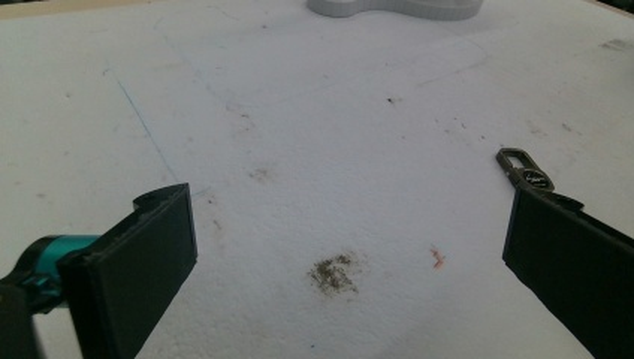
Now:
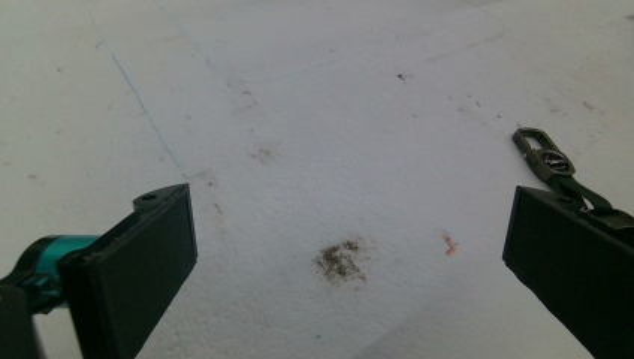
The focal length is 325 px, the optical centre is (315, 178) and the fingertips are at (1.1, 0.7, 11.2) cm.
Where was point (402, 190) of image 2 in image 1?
[392, 207]
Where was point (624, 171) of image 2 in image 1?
[600, 188]
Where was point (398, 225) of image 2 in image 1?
[388, 239]
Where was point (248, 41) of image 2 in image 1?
[247, 67]
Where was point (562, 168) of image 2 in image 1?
[543, 185]
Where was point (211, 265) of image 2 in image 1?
[210, 278]
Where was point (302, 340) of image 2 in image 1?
[297, 349]
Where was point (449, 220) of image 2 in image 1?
[436, 235]
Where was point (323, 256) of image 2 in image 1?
[317, 269]
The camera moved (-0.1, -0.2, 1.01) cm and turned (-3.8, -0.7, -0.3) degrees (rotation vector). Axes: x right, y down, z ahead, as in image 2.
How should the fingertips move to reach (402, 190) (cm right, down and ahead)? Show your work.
In image 1: (392, 207)
Lens distortion: small
With the camera's turn undone = (392, 207) rotated by (3.8, 0.7, 0.3) degrees = (396, 186)
Parallax in x = 396 - 402 = -6 px, too small to triangulate
Depth: about 17.6 cm
Right of the camera = (x - centre x) * depth / focal length = (402 - 315) * 17.6 / 325 = 4.7 cm
Down from the camera = (y - centre y) * depth / focal length = (190 - 178) * 17.6 / 325 = 0.6 cm
Offset = (right, down, depth) - fingertips = (4.7, 0.6, 17.6) - (1.1, 0.7, 11.2) = (3.6, -0.1, 6.4) cm
Would the fingertips close on that exact spot? no
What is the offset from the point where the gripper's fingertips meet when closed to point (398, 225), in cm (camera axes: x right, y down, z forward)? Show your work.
In image 1: (388, 239)
Lens distortion: small
With the camera's turn undone = (388, 239) rotated by (3.8, 0.7, 0.3) degrees = (391, 217)
Parallax in y = 217 - 225 = -8 px, too small to triangulate
Depth: about 16.3 cm
Right of the camera = (x - centre x) * depth / focal length = (398 - 315) * 16.3 / 325 = 4.2 cm
Down from the camera = (y - centre y) * depth / focal length = (225 - 178) * 16.3 / 325 = 2.4 cm
Offset = (right, down, depth) - fingertips = (4.2, 2.4, 16.3) - (1.1, 0.7, 11.2) = (3.1, 1.7, 5.1) cm
Would the fingertips close on that exact spot? no
